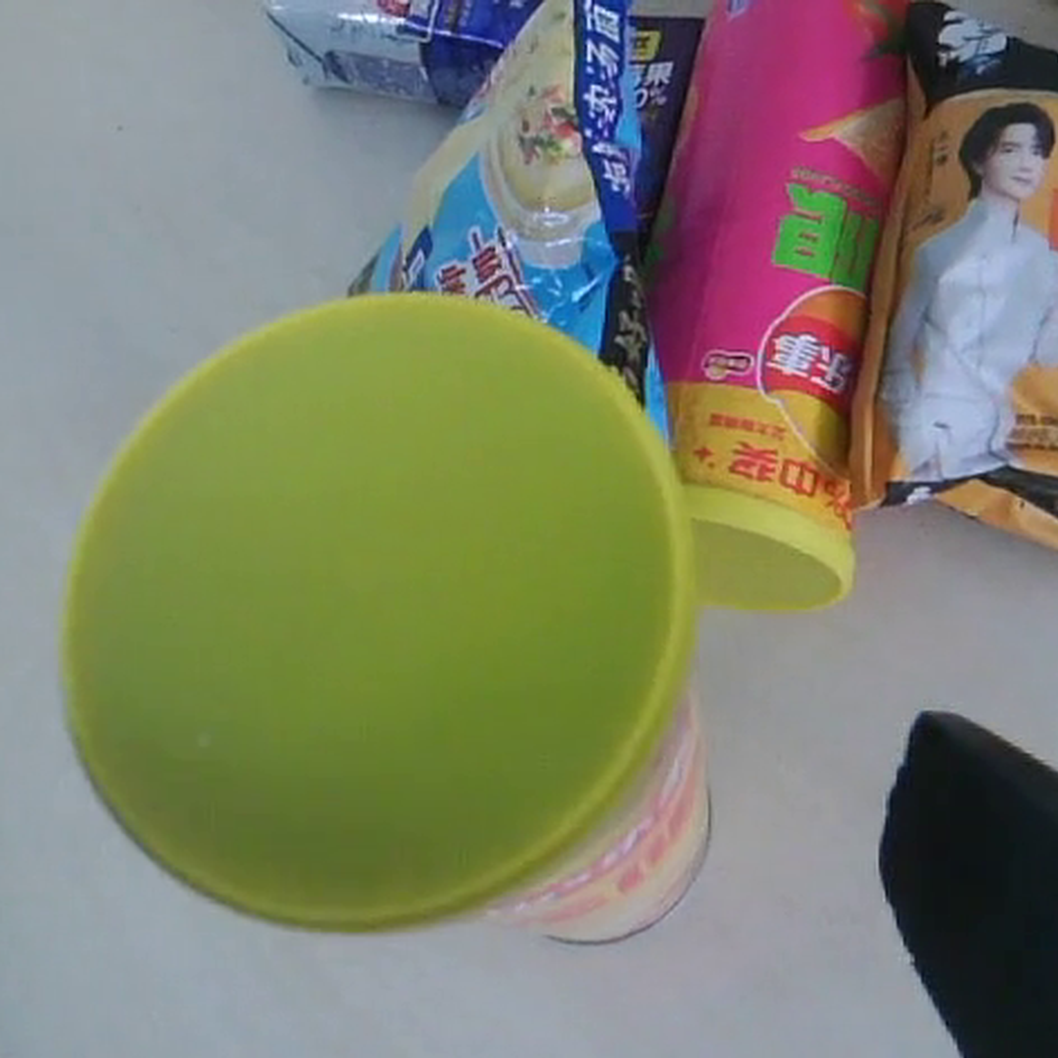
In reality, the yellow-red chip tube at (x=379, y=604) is 6.8 cm wide.
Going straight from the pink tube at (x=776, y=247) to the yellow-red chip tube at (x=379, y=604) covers 21.3 cm.
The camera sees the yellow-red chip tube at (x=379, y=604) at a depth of 11.4 cm.
